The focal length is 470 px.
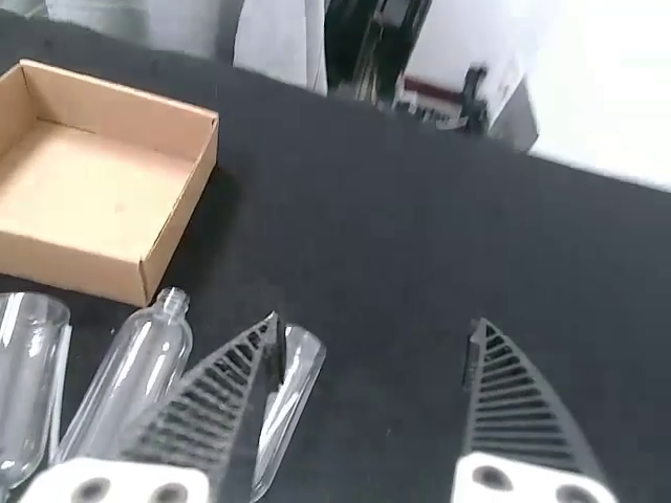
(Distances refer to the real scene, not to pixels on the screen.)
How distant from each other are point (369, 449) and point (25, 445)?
180 millimetres

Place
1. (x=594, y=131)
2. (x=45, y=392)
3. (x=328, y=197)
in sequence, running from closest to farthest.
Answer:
(x=45, y=392) < (x=328, y=197) < (x=594, y=131)

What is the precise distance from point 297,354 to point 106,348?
0.11 meters

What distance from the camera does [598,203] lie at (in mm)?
429

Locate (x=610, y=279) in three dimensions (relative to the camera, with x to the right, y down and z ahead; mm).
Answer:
(223, 26, 380)

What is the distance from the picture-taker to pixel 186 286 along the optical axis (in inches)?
12.40

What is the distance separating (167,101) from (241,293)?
0.523ft

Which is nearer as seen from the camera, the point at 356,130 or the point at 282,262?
the point at 282,262

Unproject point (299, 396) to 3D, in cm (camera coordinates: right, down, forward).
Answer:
(-1.8, 9.0, 28.7)

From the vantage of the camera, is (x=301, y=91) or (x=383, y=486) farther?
(x=301, y=91)

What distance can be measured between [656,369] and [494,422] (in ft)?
1.07

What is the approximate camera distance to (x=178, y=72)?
437mm

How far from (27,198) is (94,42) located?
19.3cm

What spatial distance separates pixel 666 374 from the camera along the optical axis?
0.34m

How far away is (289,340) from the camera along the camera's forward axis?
1.004ft

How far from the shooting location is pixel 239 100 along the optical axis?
428 mm

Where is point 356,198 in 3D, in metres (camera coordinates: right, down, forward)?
(0.022, -0.039, 0.385)

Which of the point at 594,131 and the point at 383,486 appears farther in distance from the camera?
the point at 594,131

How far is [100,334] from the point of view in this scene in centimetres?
28.8

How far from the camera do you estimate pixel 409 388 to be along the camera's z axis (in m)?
0.30

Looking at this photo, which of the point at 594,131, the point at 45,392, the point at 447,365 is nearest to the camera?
the point at 45,392

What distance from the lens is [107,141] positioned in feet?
1.25

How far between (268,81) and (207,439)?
41.4 cm
